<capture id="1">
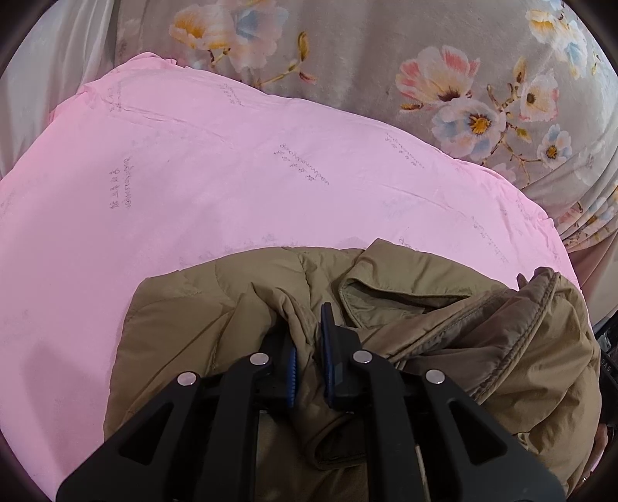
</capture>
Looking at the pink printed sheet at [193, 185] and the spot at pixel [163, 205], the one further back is the pink printed sheet at [193, 185].
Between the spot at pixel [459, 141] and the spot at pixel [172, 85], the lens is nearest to the spot at pixel [172, 85].
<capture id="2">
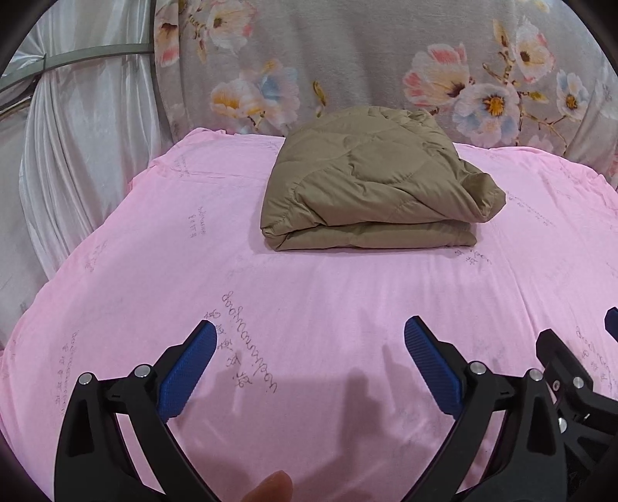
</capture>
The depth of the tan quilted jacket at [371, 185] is 7.7 in.
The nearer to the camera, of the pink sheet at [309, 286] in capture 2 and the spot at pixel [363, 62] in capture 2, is the pink sheet at [309, 286] in capture 2.
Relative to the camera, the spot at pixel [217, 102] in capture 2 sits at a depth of 21.9 in.
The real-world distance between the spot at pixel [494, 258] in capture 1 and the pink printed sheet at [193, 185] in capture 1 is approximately 16.6 in.
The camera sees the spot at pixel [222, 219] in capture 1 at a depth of 7.6 in.
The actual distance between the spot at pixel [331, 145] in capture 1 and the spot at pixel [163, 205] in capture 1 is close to 10.5 in.
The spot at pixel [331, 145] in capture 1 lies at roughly 13.7 in from the camera.
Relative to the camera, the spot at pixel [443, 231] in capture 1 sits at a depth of 11.4 in.
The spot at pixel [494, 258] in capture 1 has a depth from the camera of 11.5 in.
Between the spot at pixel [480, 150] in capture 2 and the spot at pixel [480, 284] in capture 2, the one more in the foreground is the spot at pixel [480, 284] in capture 2.
